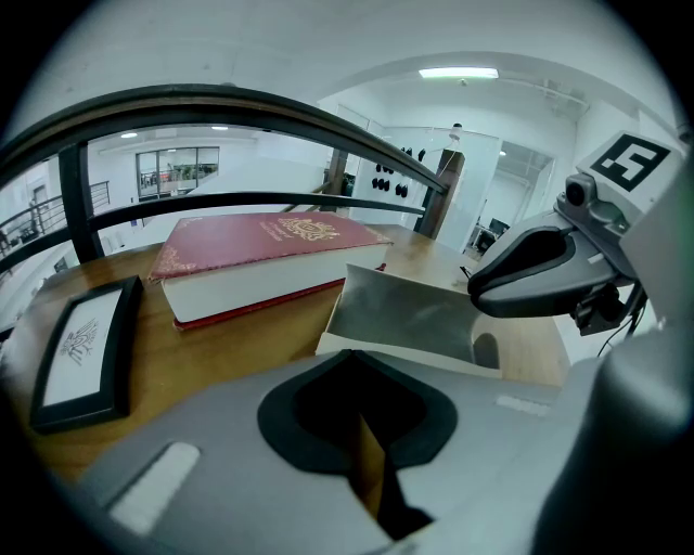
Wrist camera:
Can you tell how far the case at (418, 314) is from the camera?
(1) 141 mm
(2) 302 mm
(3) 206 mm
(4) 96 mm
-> (1)
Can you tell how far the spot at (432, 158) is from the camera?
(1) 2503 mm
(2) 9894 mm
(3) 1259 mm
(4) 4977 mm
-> (1)
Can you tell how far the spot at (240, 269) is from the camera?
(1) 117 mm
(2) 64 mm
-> (1)
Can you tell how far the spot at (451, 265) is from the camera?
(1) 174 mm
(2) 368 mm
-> (2)
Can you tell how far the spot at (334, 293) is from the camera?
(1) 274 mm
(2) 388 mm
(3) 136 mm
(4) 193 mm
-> (4)
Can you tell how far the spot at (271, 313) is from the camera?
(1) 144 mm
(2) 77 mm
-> (1)
